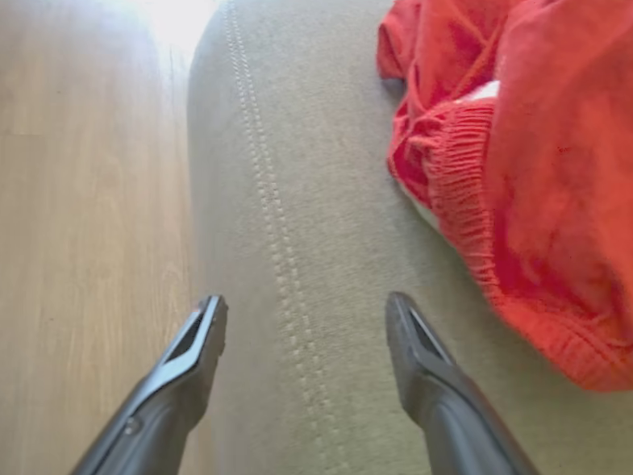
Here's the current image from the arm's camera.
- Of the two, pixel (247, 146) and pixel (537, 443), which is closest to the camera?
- Pixel (537, 443).
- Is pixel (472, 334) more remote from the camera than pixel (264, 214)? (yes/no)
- No.
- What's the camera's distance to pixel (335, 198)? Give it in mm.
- Approximately 200 millimeters.
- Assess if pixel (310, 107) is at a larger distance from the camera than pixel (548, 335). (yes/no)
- Yes.
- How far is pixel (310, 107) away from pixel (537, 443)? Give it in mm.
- Approximately 197 millimeters.
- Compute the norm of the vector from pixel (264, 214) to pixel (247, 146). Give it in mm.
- Approximately 53 millimeters.
